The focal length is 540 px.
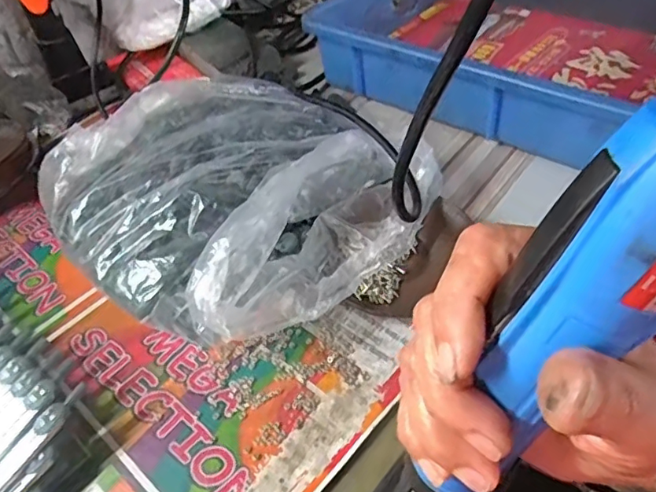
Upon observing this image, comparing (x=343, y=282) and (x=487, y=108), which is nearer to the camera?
(x=343, y=282)

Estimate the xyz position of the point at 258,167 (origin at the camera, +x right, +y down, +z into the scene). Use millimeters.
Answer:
(-55, -62, 426)

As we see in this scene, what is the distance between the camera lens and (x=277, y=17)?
2.391 feet

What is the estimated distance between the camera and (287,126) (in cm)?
46.5

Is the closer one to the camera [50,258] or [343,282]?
[343,282]

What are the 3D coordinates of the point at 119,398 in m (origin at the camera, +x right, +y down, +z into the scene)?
(-0.135, 0.099, 0.350)

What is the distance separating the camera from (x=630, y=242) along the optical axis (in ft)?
0.395

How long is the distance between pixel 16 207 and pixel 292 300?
0.315m

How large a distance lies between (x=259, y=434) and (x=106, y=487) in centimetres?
9.2

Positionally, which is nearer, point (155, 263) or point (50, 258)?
point (155, 263)

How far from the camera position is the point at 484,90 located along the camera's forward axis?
0.456 m

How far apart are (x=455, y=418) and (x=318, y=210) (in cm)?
27.8

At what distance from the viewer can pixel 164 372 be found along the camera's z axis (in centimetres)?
36.1

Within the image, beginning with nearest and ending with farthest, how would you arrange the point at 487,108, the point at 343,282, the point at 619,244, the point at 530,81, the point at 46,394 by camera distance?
the point at 619,244 → the point at 46,394 → the point at 343,282 → the point at 530,81 → the point at 487,108

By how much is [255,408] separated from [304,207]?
0.534 feet

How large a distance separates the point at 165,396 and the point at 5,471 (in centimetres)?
9.3

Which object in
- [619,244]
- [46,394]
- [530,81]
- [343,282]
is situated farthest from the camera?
[530,81]

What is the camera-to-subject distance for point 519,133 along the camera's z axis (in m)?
0.473

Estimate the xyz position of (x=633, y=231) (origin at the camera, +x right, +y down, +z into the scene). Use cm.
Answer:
(6.7, -0.3, 11.9)

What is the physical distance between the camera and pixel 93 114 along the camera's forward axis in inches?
23.04

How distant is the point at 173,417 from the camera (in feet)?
1.106

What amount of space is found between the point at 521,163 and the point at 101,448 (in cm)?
39.6

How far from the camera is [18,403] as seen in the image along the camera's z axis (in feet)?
1.039
